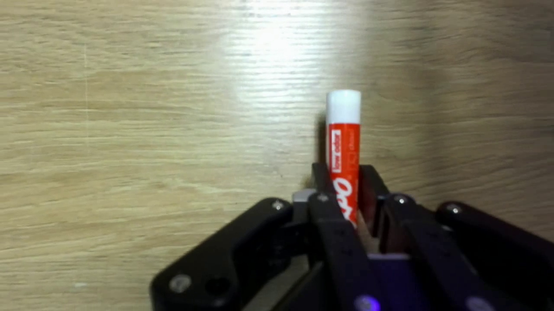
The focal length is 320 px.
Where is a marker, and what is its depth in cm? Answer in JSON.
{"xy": [343, 98], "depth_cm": 16.5}
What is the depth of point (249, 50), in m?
0.20
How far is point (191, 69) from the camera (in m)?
0.20
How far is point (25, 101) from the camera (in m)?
0.19
